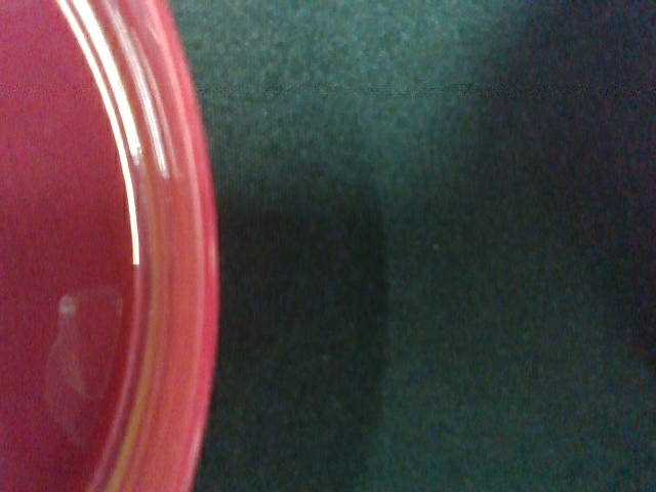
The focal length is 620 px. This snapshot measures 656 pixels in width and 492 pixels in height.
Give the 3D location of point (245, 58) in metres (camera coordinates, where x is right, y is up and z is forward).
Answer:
(-0.012, 0.027, 0.091)

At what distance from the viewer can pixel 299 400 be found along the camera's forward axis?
3.58 inches

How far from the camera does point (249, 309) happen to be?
0.091m

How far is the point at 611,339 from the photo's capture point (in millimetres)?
90

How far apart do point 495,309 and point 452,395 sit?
0.046 ft

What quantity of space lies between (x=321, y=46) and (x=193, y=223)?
37mm

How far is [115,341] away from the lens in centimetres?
8.8

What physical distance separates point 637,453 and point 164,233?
0.240 feet

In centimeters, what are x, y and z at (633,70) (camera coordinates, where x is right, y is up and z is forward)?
(4.4, 2.5, 9.0)

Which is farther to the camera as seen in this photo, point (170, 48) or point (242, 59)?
point (242, 59)

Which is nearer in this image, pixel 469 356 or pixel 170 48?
pixel 170 48

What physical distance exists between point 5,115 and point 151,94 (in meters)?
0.027

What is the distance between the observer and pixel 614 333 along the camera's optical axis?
9.0cm

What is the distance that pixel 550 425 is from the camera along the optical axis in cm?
9.0

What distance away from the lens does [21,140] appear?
0.293 ft

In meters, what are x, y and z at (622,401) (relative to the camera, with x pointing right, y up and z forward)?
(0.042, -0.022, 0.090)

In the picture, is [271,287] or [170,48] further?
[271,287]

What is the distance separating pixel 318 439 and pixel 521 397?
0.098 ft

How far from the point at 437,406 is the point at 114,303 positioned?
0.158ft

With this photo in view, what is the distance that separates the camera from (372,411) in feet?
0.298

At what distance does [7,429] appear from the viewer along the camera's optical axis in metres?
0.089
